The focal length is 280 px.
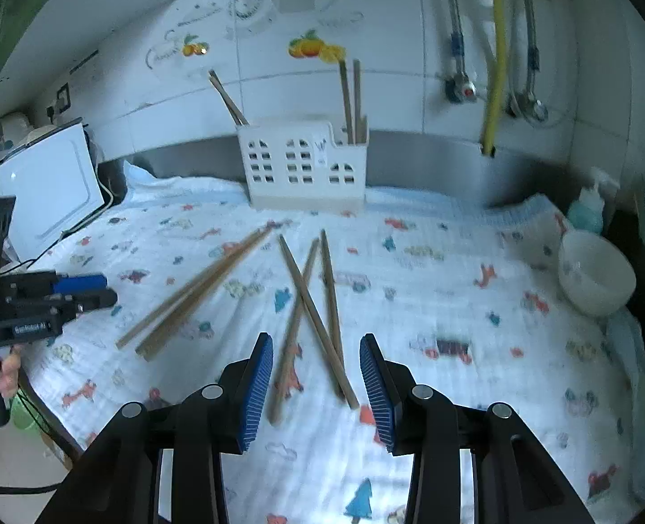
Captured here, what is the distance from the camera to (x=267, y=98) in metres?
0.438

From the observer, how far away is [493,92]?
339 millimetres

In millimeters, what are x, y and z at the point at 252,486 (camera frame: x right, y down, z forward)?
(-43, 142, 127)

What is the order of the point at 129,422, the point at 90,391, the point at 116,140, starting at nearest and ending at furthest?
the point at 129,422, the point at 90,391, the point at 116,140

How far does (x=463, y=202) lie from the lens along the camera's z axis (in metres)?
0.449

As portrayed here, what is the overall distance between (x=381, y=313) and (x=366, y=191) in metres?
0.271

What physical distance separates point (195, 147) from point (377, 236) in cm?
41.7

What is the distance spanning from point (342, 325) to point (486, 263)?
0.672ft

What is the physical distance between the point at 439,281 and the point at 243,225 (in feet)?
0.922

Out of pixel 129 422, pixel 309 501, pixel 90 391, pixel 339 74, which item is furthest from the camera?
pixel 339 74

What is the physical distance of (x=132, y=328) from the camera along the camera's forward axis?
0.237 meters

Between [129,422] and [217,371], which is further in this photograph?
[217,371]

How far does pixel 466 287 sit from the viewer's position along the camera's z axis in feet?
0.891

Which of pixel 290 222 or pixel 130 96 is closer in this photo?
pixel 290 222

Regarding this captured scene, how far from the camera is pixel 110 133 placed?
51.3 centimetres

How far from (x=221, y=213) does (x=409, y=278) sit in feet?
1.046

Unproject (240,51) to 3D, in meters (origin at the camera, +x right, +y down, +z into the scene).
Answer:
(-0.146, -0.392, 0.385)

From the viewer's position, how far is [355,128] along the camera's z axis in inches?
14.44

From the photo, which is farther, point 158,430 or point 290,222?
point 290,222

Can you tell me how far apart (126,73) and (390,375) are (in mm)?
761

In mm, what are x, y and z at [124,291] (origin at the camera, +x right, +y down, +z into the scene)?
(-252, 35, 285)

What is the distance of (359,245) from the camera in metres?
0.344

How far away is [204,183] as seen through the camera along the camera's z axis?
1.659 ft
